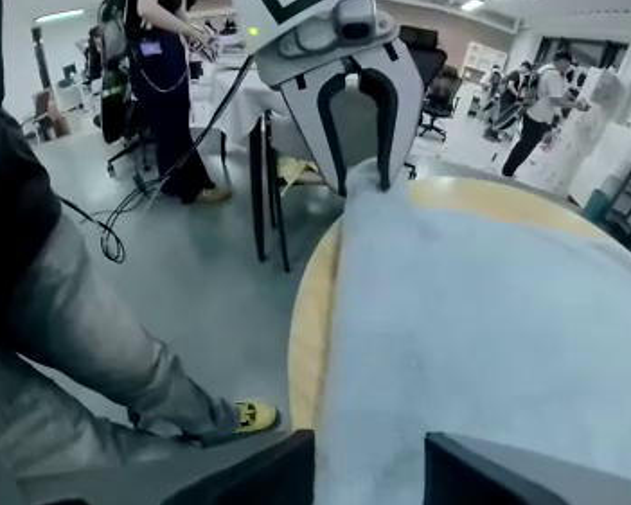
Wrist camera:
Calculate the distance from the spot at (238, 200) to the spot at (220, 277). Answer in cm. Round it. Digits only.
65
I need to know which is nearer the camera, the spot at (482, 396) or the towel at (507, 335). (Use 'None' if it's out of view.)
spot at (482, 396)
